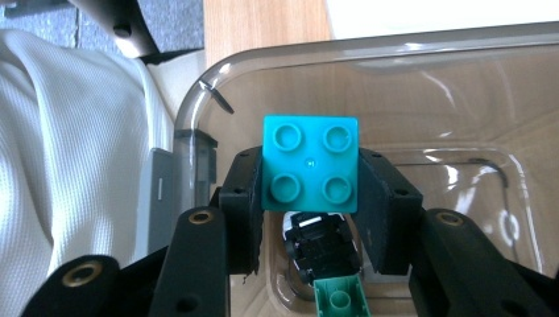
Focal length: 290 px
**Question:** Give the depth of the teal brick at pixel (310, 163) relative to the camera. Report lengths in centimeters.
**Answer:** Estimated at 10.1 centimeters.

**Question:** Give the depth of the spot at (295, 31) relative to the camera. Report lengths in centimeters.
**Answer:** Estimated at 26.3 centimeters.

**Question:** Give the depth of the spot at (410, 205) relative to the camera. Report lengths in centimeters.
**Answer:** Estimated at 7.2 centimeters.

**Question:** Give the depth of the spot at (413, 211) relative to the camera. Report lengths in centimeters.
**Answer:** Estimated at 7.3 centimeters.

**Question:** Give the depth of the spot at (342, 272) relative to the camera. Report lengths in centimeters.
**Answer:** Estimated at 19.7 centimeters.

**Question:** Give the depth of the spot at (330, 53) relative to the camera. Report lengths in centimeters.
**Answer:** Estimated at 11.7 centimeters.

